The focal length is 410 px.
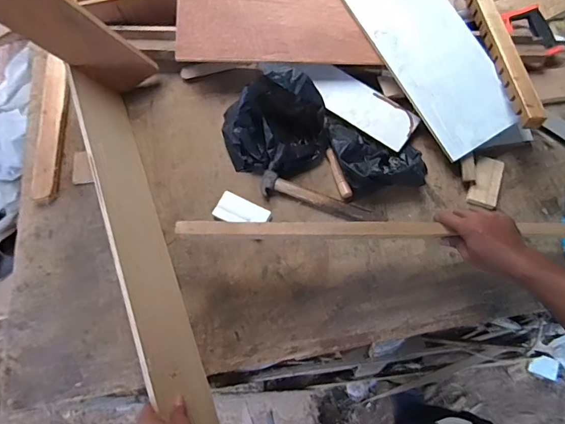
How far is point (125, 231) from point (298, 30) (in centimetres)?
51.7

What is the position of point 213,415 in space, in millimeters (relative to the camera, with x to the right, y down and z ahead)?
(-105, 323, 673)

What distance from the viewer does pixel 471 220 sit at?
0.60 metres

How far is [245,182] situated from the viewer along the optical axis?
83.3 cm

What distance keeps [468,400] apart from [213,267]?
1146mm

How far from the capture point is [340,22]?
84.2cm

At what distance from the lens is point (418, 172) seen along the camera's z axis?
29.45 inches

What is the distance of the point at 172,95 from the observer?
0.92 meters

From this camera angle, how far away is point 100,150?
766 millimetres

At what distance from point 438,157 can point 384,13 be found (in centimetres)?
31.3

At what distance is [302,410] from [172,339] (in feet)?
2.88

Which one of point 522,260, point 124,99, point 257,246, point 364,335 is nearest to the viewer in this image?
point 522,260

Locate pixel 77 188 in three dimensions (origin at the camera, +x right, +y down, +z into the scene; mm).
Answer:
(-393, -46, 853)

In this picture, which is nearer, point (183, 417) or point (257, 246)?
point (183, 417)

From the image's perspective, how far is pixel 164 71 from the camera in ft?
3.06

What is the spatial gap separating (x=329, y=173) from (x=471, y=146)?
285 mm

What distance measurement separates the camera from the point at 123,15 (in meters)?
0.92

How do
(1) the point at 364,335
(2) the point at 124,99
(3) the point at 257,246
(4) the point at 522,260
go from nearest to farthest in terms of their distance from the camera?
1. (4) the point at 522,260
2. (1) the point at 364,335
3. (3) the point at 257,246
4. (2) the point at 124,99

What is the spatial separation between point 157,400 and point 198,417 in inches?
3.17

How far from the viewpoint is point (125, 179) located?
31.40 inches

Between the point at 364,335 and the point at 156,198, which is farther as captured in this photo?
the point at 156,198

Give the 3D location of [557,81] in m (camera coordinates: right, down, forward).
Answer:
(0.632, -0.299, 0.863)

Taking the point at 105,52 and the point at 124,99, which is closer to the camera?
the point at 105,52
